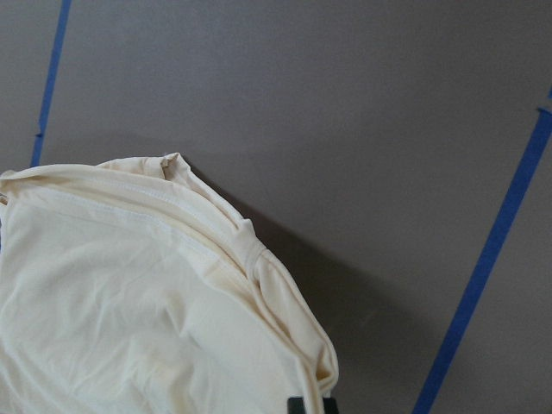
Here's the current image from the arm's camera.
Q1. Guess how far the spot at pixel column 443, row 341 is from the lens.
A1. In camera coordinates, the spot at pixel column 443, row 341 has a depth of 27.7 cm.

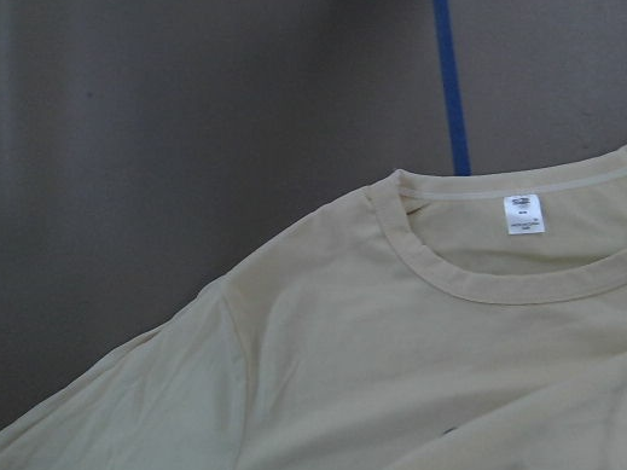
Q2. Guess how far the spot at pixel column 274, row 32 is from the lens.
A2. In camera coordinates, the spot at pixel column 274, row 32 has a depth of 41.2 cm.

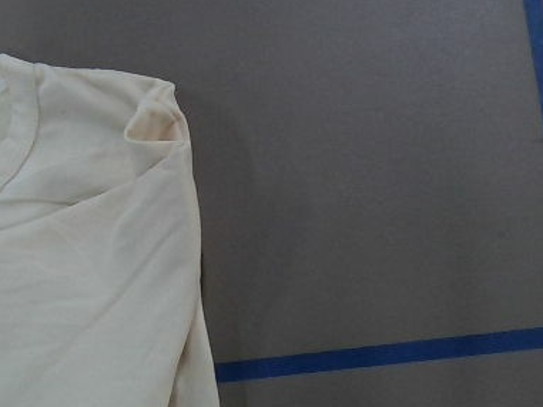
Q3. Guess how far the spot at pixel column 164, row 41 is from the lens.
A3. In camera coordinates, the spot at pixel column 164, row 41 has a depth of 36.8 cm.

